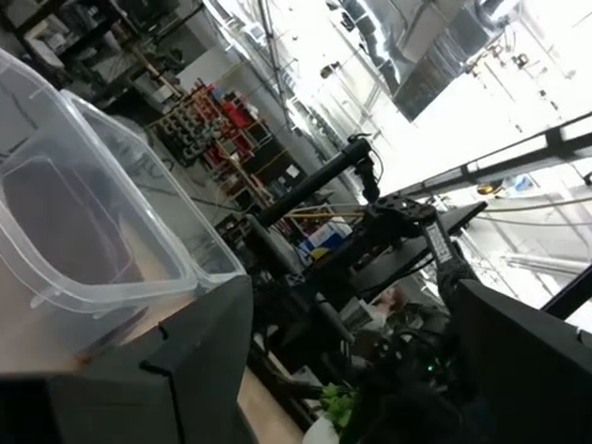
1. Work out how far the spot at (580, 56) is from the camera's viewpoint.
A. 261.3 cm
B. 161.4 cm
A
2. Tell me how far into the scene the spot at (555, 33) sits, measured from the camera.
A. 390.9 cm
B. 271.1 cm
B
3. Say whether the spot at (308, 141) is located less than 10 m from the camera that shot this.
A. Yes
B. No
A
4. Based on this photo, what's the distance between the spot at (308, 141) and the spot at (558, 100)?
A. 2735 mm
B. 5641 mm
A
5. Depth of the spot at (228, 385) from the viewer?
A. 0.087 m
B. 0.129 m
A
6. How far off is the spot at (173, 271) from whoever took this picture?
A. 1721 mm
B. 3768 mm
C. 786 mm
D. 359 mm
D
